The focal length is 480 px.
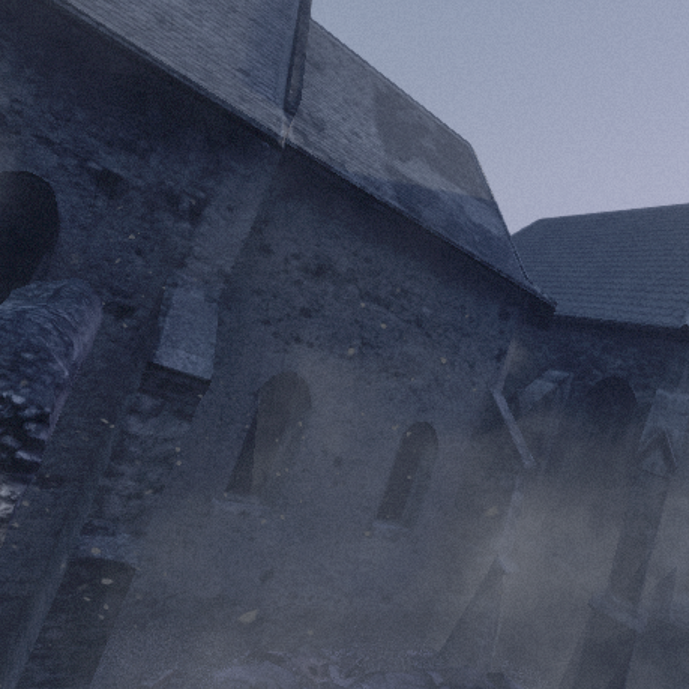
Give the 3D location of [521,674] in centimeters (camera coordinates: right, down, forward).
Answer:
(341, 620, 950)

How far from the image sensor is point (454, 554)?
9424mm

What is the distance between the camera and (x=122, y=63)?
18.8 ft

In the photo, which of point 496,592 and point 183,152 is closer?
point 183,152

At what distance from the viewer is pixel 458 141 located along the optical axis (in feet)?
41.7

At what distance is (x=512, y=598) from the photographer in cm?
1021

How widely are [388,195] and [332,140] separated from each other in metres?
1.32

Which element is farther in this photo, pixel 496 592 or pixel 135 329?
pixel 496 592

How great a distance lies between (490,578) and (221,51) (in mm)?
9683

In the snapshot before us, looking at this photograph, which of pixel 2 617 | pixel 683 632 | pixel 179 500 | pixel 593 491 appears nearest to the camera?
pixel 2 617

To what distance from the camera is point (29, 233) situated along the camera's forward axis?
19.3 ft

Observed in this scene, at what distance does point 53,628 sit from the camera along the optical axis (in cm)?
506

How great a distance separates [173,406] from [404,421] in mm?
4560

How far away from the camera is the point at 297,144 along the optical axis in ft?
22.2

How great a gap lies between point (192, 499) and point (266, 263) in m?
3.51

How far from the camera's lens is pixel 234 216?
21.7 feet

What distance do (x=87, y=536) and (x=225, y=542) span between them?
2756mm

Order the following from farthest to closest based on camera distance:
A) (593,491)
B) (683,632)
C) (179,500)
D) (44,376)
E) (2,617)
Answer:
(593,491)
(683,632)
(179,500)
(2,617)
(44,376)

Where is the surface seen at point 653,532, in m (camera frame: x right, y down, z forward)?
(5.09, 3.05, 7.77)

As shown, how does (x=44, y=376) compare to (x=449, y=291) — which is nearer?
(x=44, y=376)

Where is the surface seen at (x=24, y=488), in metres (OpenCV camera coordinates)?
(-1.64, 0.72, 2.75)

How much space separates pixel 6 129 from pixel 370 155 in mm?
5263

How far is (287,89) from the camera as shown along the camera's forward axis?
7.10 m
